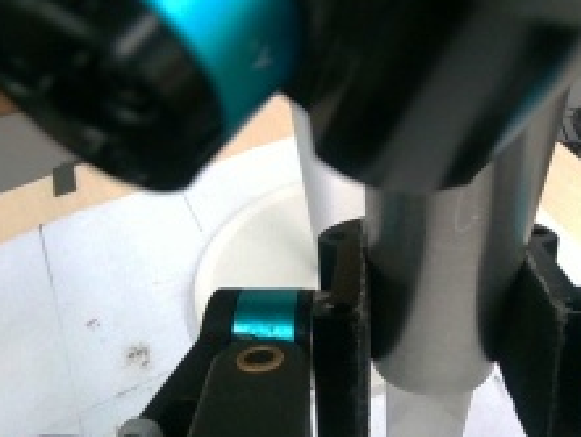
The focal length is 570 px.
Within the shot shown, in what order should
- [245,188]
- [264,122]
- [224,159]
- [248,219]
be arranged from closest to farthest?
[248,219] < [245,188] < [224,159] < [264,122]

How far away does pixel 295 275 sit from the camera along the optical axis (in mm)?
436

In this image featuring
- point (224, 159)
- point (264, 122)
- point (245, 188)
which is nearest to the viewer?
point (245, 188)

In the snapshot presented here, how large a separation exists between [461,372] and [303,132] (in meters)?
0.25

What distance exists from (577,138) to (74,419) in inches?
56.54

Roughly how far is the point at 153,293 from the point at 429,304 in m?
0.40

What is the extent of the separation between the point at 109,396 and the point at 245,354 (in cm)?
36.8

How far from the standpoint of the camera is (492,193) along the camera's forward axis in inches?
2.67

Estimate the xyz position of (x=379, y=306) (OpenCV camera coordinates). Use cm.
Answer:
(1.4, 1.4, 8.8)

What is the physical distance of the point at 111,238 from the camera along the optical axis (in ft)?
1.67

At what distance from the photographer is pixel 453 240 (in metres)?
0.07

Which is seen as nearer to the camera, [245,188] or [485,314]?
[485,314]

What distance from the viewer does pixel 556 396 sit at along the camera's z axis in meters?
0.07

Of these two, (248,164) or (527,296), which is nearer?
(527,296)

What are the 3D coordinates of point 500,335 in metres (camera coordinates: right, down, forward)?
(0.034, 0.019, 0.087)

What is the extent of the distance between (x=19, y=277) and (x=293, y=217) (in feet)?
0.74

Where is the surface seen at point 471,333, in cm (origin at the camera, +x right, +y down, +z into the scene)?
(2.8, 1.7, 8.3)

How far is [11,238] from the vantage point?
530mm

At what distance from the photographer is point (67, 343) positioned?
439mm

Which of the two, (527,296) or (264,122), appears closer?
(527,296)

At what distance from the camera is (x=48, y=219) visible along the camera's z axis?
561 mm

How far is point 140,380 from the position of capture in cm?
40.6

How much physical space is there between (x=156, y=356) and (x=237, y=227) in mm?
122
